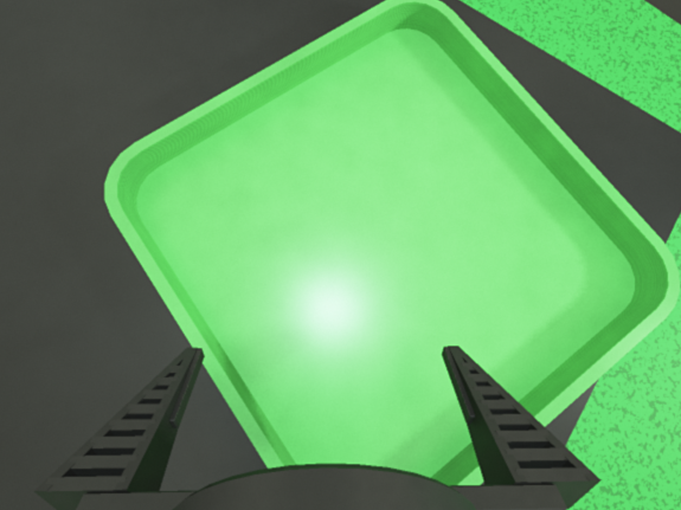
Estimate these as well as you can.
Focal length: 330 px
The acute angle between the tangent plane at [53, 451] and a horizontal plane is 0°.
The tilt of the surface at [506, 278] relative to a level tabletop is 0°.
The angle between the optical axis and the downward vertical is 12°.
